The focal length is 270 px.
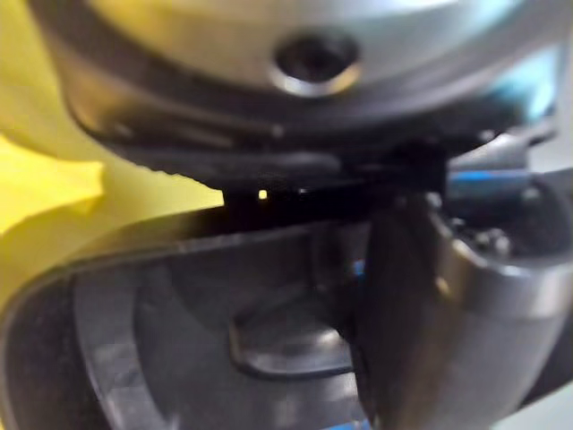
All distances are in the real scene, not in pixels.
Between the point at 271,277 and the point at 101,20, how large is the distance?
0.094m

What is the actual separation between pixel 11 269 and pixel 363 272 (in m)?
0.143

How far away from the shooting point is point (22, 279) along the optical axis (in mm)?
112

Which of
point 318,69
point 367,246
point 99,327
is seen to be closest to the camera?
point 318,69

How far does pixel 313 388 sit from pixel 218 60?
0.490ft

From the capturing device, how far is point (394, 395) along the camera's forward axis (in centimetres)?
7.6

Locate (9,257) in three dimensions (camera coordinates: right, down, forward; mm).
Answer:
(-121, 12, 109)

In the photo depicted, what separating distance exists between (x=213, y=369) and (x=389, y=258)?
0.378 ft

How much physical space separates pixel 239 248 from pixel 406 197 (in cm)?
7.2

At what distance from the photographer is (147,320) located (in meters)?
0.125

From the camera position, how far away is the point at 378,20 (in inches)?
1.52

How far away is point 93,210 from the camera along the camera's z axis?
13.4 centimetres

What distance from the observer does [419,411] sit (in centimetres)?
7.2

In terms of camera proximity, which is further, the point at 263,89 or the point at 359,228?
the point at 359,228

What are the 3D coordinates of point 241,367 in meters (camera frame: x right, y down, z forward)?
(-0.028, 0.069, 0.133)

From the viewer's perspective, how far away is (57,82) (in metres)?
0.121

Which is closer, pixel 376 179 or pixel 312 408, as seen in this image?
pixel 376 179

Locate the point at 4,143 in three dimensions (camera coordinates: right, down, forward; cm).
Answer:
(-11.7, -3.4, 10.3)

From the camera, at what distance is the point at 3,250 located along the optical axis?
108 millimetres

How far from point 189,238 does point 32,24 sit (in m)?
0.130

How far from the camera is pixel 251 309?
0.122 meters

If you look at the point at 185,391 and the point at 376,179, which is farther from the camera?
the point at 185,391

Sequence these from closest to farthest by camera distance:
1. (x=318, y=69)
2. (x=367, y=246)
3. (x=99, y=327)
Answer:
(x=318, y=69) < (x=367, y=246) < (x=99, y=327)
